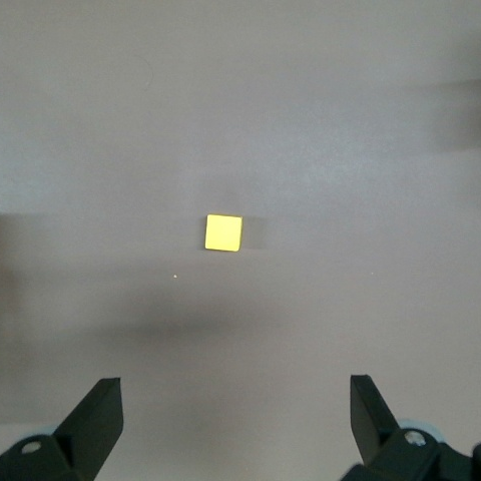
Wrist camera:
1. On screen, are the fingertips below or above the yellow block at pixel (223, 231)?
below
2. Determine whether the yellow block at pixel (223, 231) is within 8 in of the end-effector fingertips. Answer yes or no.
no
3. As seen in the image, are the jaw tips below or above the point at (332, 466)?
above
